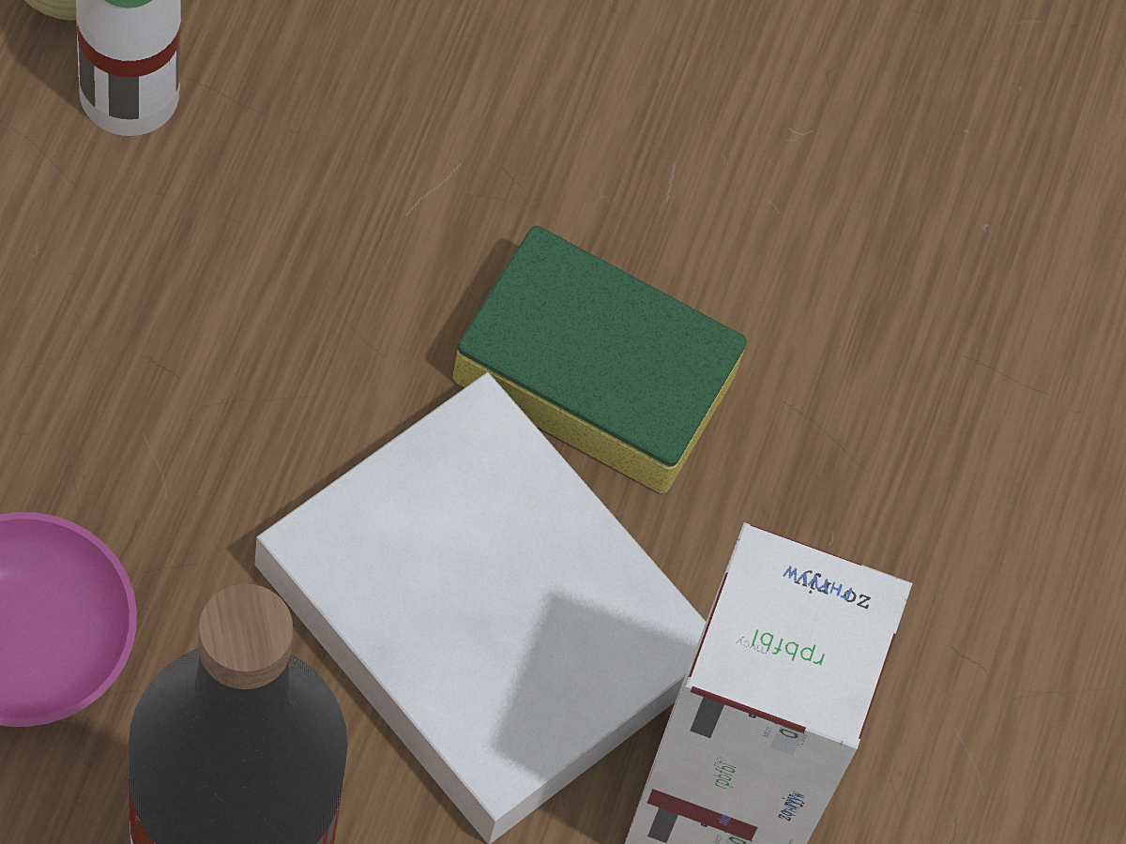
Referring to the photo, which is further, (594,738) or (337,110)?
(337,110)

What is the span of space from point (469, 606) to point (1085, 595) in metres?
0.26

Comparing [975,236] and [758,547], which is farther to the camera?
[975,236]

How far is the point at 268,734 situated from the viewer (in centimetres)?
126.3

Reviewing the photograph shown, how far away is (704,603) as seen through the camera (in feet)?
5.09

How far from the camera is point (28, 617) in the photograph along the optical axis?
1.52 metres

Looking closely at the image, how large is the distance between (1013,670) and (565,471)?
203 mm

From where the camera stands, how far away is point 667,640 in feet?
4.95

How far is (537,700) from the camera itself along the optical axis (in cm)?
149.3

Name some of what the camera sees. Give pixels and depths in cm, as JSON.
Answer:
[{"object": "sponge", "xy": [601, 357], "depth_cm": 155.2}]

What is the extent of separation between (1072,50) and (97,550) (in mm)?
494

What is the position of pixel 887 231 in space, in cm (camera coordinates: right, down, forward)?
(14.0, -8.2, 163.0)

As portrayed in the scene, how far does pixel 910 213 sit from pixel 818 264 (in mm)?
49

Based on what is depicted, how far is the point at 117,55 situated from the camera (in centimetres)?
154.8

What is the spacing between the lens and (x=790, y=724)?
1.32 metres

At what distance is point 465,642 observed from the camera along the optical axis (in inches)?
59.05

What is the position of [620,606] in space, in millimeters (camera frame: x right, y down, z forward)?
(23, 74, 1513)

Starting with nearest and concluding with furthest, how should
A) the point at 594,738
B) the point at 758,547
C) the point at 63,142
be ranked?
the point at 758,547 → the point at 594,738 → the point at 63,142
